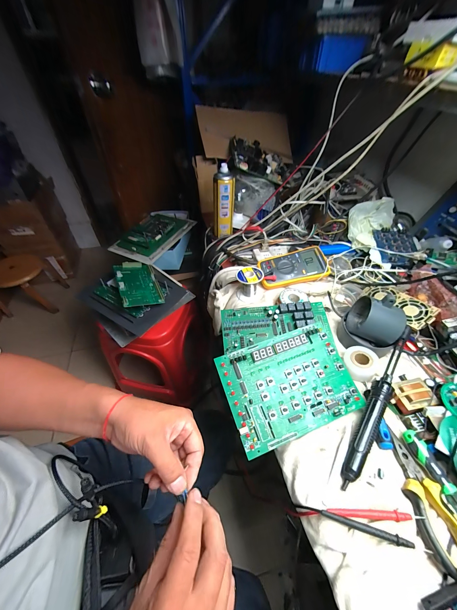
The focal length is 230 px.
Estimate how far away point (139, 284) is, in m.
0.745
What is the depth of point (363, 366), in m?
0.428
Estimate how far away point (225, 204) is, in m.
0.705
